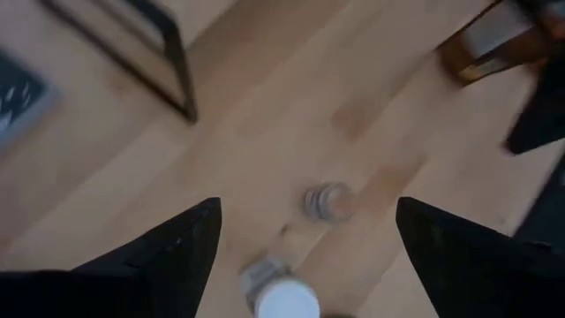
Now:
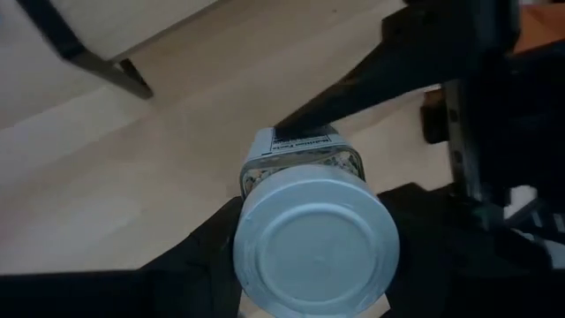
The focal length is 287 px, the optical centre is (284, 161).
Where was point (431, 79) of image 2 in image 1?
moved
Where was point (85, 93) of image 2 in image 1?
[138, 138]
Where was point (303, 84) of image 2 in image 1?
[325, 73]
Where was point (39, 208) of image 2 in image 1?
hidden
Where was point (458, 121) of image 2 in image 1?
moved
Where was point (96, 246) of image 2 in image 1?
hidden
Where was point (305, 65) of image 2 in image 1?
[320, 57]
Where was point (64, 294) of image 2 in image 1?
on the gripper
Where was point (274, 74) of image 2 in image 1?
[296, 72]
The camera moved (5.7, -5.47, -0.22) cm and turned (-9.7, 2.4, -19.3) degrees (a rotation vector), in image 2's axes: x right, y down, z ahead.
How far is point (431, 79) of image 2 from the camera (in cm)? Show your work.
Same point in image 1: it moved, so can't triangulate
Estimated depth ~ 10.3 cm
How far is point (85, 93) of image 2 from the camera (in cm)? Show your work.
Same point in image 1: (138, 138)
Lens distortion: small
Without the rotation = (138, 138) rotated by (9.7, -2.4, 19.3) degrees = (141, 35)
Disparity in y = 35 - 93 = -58 px
Pixels from centre = 35 - 161 = -126 px
Depth = (focal length * move down - pixels from centre * move ahead) / disparity = (287 * (-5.47) - (-126) * (-0.22)) / (-58) = (-1569.89 - 27.72) / (-58) = -1597.61 / (-58) = 27.5 cm
